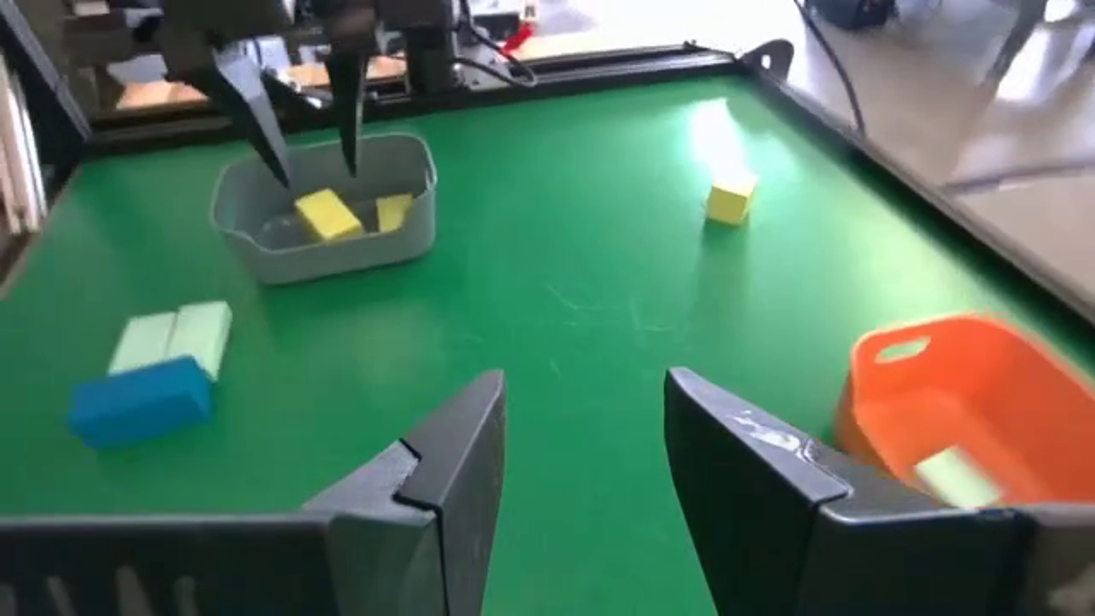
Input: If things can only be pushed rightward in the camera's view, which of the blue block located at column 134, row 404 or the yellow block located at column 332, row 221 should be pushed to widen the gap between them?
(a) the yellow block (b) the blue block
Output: (a) the yellow block
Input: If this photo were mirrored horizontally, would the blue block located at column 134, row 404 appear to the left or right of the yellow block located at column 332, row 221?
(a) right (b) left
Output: (a) right
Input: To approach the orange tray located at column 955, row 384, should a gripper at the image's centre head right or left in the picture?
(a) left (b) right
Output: (b) right
